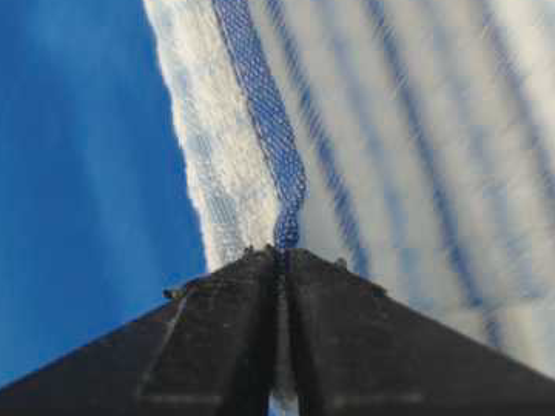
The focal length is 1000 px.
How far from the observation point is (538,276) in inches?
9.13

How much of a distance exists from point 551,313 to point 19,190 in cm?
13.9

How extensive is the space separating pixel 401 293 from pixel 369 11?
0.072 meters

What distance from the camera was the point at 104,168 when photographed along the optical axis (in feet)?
0.861

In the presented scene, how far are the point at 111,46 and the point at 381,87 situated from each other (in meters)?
0.074

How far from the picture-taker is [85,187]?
26.2cm

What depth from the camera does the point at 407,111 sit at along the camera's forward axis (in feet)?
0.808

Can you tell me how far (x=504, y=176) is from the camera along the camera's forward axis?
23.9 cm

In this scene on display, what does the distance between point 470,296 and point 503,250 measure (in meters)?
0.013

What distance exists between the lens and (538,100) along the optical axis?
24.1 cm

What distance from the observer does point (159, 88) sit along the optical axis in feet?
0.865

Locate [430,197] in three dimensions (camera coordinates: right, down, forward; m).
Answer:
(0.037, -0.002, 0.241)

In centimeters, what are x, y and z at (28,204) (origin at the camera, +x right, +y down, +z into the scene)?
(-6.6, -0.1, 26.5)

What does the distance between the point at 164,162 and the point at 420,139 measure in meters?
0.066

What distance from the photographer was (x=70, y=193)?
0.263m

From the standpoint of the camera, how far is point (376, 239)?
239 millimetres

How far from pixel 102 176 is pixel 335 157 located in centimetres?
6.2

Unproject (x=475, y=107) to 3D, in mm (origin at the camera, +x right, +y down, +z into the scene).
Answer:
(48, -24, 244)
